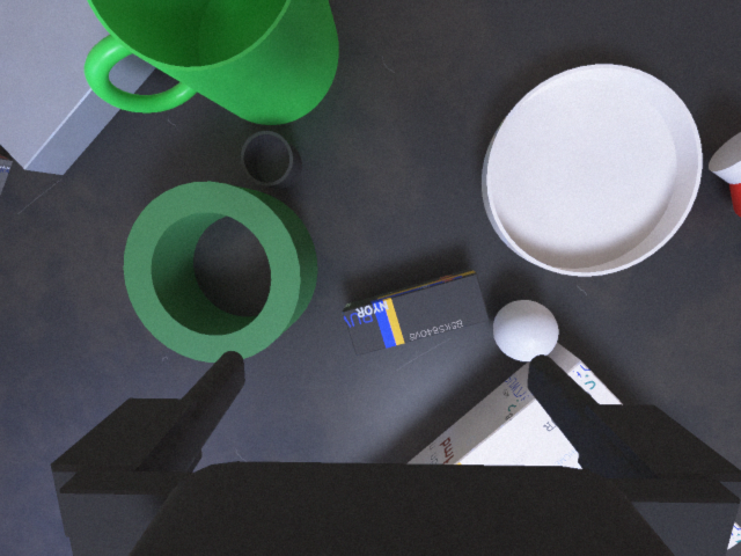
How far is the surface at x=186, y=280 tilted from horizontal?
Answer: Around 90 deg.
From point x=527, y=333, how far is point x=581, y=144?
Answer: Around 12.8 centimeters.
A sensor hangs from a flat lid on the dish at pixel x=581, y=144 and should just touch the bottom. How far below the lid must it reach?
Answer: Around 1.7 centimeters.
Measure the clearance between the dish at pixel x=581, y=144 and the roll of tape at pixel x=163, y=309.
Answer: Around 12.1 centimeters.
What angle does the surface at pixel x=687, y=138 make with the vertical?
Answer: Around 1 deg.
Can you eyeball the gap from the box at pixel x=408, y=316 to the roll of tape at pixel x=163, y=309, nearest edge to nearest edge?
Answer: Around 2.6 centimeters.
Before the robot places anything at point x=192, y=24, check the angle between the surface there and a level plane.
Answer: Around 88 deg.
